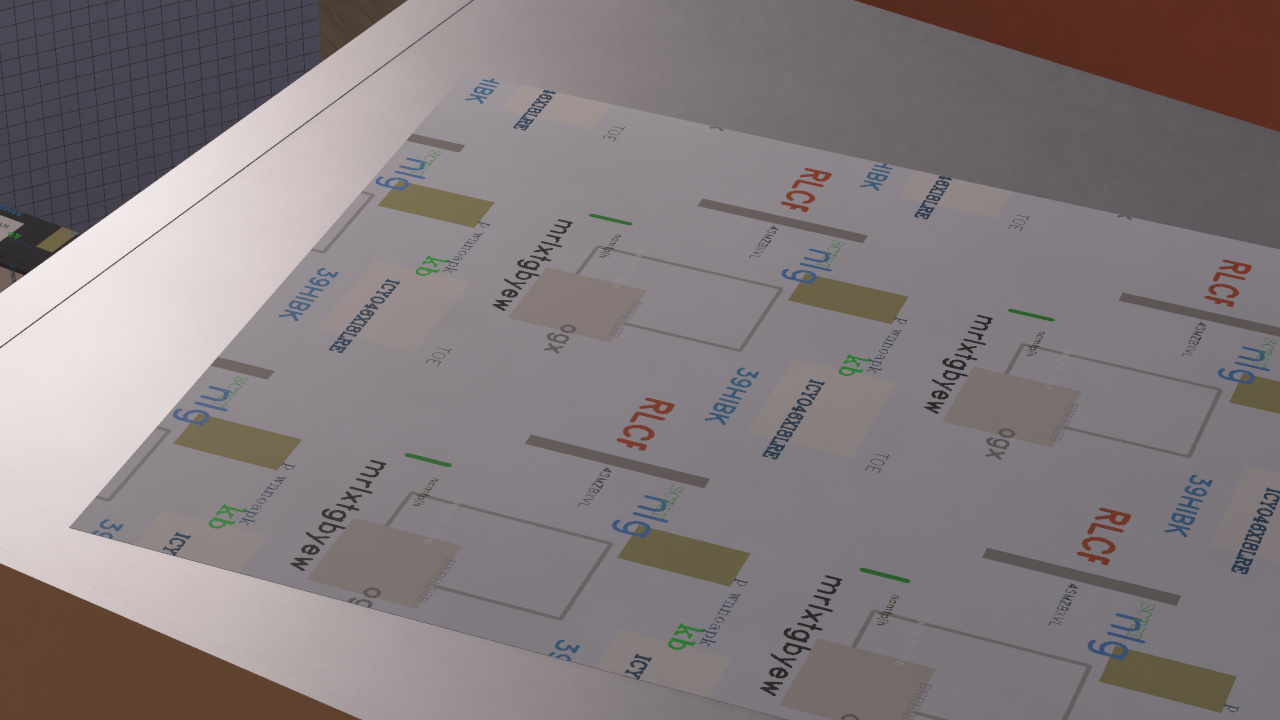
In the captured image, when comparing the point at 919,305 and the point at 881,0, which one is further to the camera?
the point at 881,0

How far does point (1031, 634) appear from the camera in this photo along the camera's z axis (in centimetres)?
77.4

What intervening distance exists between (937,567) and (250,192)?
21.8 centimetres

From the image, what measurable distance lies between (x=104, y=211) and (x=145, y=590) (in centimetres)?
125.9

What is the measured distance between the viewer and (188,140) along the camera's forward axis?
79.63 inches

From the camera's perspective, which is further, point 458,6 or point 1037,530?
point 458,6

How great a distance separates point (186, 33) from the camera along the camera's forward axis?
6.515ft

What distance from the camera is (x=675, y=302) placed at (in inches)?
34.42

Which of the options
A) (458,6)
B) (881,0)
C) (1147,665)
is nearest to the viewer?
(1147,665)

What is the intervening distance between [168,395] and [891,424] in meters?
0.16

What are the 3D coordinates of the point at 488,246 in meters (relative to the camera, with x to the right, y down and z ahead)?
(-0.037, -0.027, 0.893)

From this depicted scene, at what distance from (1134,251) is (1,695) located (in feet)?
0.95

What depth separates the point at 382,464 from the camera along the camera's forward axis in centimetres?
82.0

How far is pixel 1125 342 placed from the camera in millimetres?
863

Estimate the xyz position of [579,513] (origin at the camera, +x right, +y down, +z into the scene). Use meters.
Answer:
(-0.013, 0.033, 0.806)

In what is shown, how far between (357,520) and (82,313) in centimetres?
10.5

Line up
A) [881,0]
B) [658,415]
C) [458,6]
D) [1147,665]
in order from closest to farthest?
[1147,665]
[658,415]
[458,6]
[881,0]

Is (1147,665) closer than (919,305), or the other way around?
(1147,665)

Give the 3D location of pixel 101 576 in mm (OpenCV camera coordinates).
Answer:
(-115, 46, 787)

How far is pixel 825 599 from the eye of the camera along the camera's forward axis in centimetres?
78.3

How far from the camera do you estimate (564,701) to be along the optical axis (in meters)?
0.76

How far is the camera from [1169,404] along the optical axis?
0.84 meters

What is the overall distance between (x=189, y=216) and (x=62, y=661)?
14.7 cm
